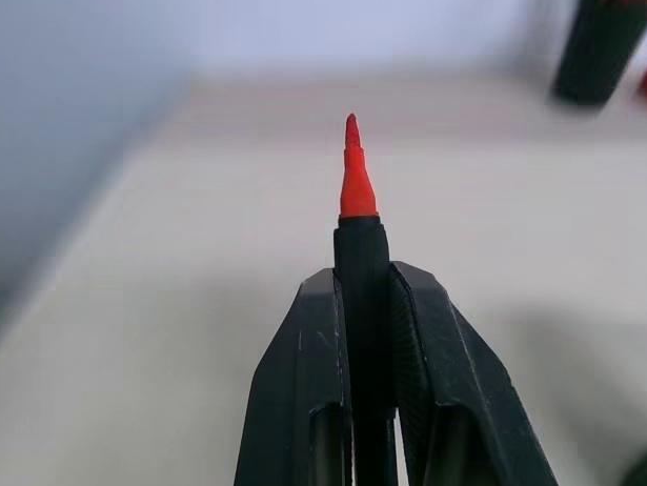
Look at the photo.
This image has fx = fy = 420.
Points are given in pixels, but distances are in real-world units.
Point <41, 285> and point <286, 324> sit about 30.8 cm from each other.
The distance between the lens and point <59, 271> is 31.6 cm.
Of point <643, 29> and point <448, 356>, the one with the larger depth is point <643, 29>.
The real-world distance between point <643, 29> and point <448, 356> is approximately 48.8 cm.
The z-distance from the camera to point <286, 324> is 7.4 cm.
